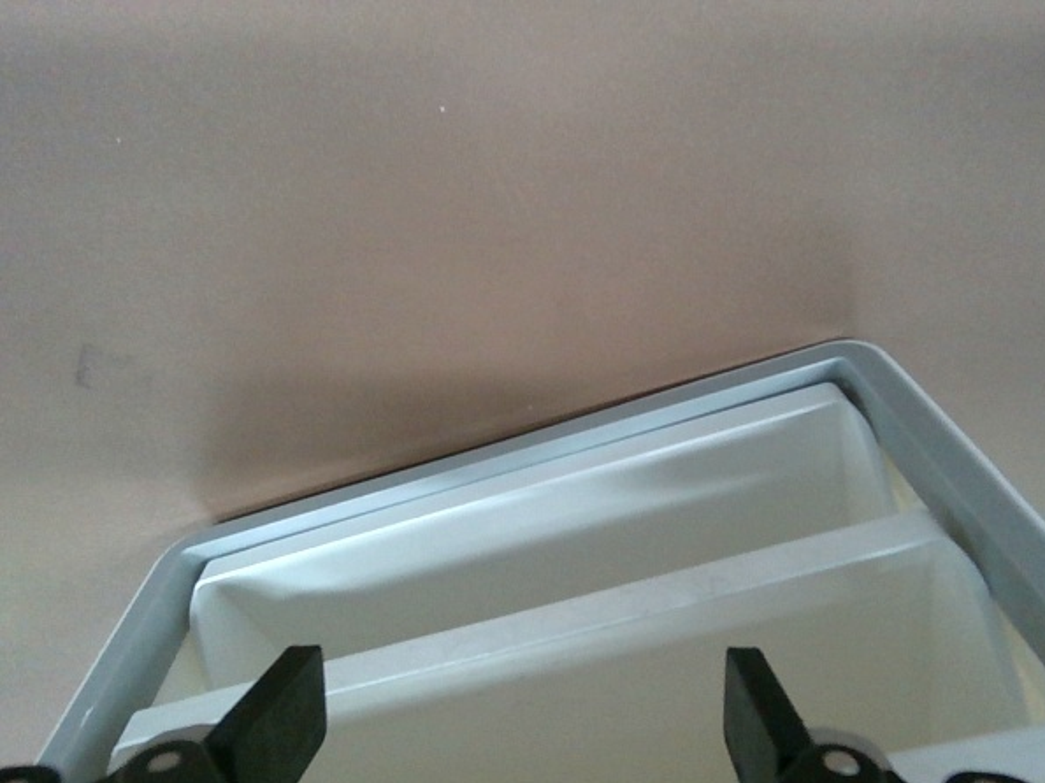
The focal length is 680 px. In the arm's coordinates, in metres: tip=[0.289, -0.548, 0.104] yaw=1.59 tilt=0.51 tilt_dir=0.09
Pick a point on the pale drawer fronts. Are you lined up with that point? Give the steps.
Pale drawer fronts: pixel (580, 606)
Going straight down, the gripper lands at: (525, 436)
Offset right in the image ≈ 0.015 m
Offset up in the image ≈ -0.006 m
Image right, in the arm's axes = (cos(yaw), sin(yaw)) = (cos(1.59), sin(1.59)) = (-0.019, 1.000)
Image up, in the arm's axes = (-sin(yaw), cos(yaw)) = (-1.000, -0.019)
Move = offset right × image right + offset up × image up = 0.015 × (-0.019, 1.000) + (-0.006) × (-1.000, -0.019) = (0.006, 0.015) m
Goal = tip + move = (0.289, -0.548) + (0.006, 0.015) = (0.295, -0.533) m
Distance to move = √(0.006² + 0.015²) = 0.016 m
Lined up (within 0.02 m)? 0.016 < 0.02, so yes
